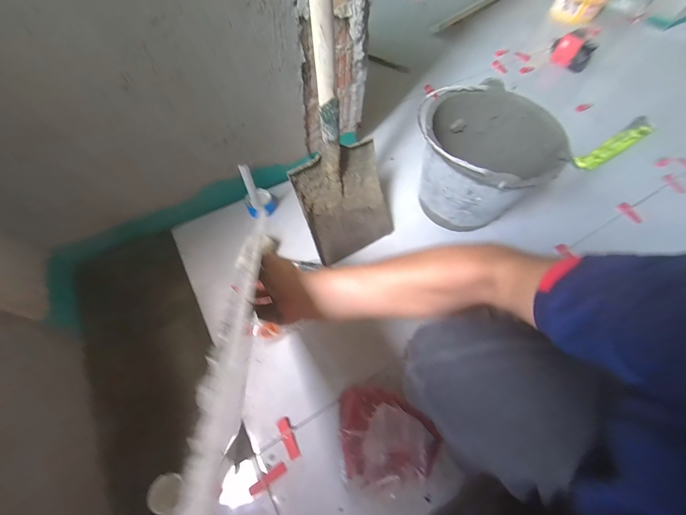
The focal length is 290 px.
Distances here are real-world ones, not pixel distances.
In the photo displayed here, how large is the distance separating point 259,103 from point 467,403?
27.19 inches

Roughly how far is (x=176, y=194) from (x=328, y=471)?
712mm

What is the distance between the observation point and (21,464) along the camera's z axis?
38.8 cm

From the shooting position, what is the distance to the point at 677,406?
0.180m

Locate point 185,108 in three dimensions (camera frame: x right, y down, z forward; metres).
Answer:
(-0.325, -0.306, 0.596)

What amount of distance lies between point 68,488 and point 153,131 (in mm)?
628

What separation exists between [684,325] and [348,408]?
0.516 m

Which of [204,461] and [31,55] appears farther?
[31,55]

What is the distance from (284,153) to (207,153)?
0.195 meters

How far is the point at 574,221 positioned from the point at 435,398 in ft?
3.818

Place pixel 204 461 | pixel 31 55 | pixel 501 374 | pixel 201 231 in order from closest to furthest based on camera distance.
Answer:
pixel 204 461 < pixel 501 374 < pixel 31 55 < pixel 201 231

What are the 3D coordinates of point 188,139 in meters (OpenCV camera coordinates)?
(-0.349, -0.265, 0.653)

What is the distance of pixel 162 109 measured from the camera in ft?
1.899

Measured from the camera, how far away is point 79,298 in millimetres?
593

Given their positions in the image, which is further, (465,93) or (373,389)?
(465,93)

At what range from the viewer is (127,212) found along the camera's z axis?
2.230 feet

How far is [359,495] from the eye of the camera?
1.723ft

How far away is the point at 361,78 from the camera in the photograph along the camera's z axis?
74.8 cm

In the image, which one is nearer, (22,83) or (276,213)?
(22,83)

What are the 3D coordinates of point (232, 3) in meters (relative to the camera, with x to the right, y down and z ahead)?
(-0.189, -0.434, 0.496)

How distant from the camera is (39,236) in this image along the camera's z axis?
22.85 inches

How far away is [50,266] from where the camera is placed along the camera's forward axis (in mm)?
575

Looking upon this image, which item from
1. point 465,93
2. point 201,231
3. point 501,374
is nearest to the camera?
point 501,374
